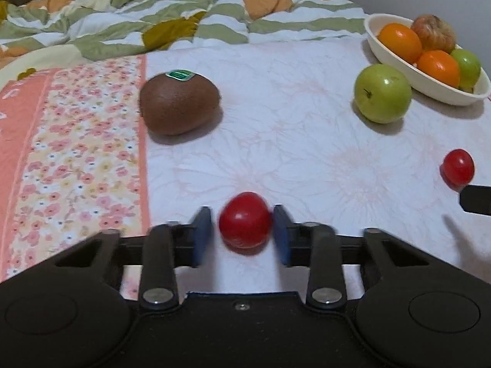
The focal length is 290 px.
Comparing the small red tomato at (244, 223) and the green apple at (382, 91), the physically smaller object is the small red tomato.
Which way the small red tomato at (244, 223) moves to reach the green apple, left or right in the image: right.
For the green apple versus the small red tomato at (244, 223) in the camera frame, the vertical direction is up.
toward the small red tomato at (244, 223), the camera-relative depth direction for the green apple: closer
